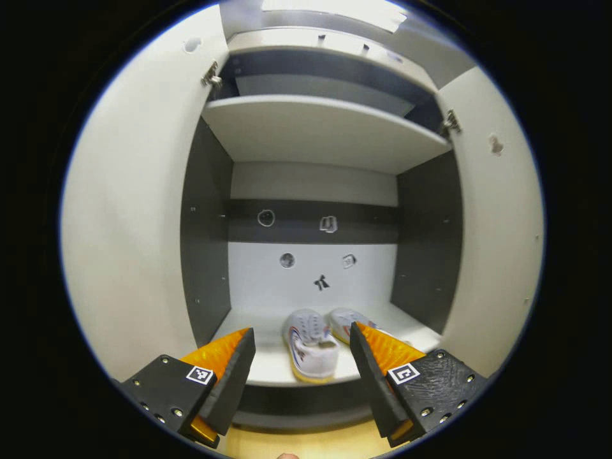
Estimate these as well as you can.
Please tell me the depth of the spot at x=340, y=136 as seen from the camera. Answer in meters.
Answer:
0.346 metres.
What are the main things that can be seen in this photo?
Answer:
An open cabinet with a shelf, a pair of shoes, and two gripper fingers with orange parts and square markers.
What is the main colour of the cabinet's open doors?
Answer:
White
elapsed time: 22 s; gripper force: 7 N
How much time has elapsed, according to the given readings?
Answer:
The elapsed time is 22 s.
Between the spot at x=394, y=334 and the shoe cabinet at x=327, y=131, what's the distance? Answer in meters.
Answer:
0.498 metres.
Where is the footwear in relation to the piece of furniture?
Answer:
Inside it, at the bottom
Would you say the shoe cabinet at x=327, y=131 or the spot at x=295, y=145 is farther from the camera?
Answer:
The spot at x=295, y=145.
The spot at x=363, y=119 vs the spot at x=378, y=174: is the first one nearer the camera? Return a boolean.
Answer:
True
